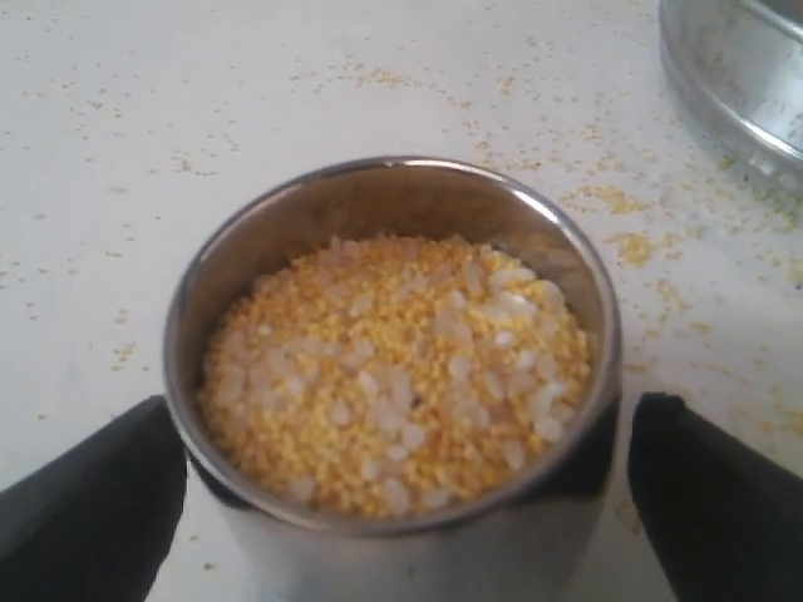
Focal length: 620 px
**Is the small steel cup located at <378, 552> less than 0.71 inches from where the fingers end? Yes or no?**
No

